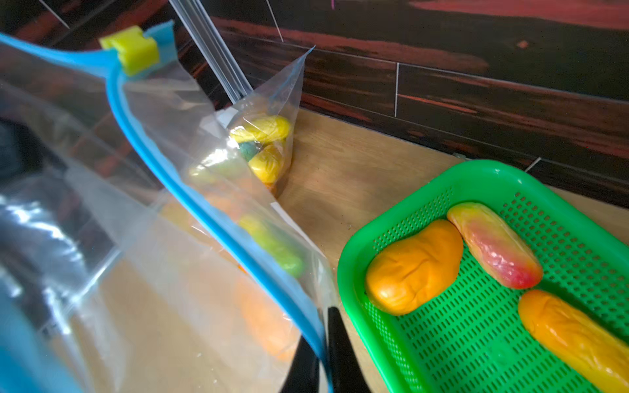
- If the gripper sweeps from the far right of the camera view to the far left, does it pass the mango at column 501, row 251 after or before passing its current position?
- before
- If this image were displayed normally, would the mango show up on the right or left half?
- right
